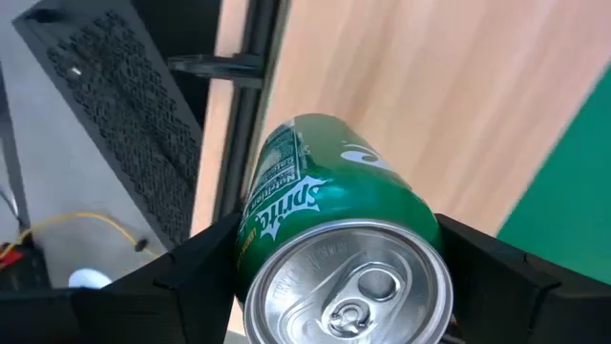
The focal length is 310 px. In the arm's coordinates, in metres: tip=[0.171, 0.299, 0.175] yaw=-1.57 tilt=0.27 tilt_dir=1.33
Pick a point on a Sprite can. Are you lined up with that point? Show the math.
Sprite can: pixel (333, 238)
Spot straight below the gripper: (336, 228)
Gap right in the picture ≈ 0.005 m
Gap up in the picture ≈ 0.015 m, after correcting for the viewing angle (in raw pixels, the point is below the landing spot)
Picture right, in the arm's axes = (cos(yaw), sin(yaw)) = (cos(-1.57), sin(-1.57)) = (0.001, -1.000)
Picture up, in the arm's axes = (-sin(yaw), cos(yaw)) = (1.000, 0.001)
Move = gap right × picture right + gap up × picture up = 0.005 × (0.001, -1.000) + 0.015 × (1.000, 0.001) = (0.015, -0.005) m
Goal = tip + move = (0.171, 0.299) + (0.015, -0.005) = (0.186, 0.294) m
Distance to move = √(0.015² + (-0.005)²) = 0.016 m
Lined up (within 0.02 m)? 0.016 < 0.02, so yes
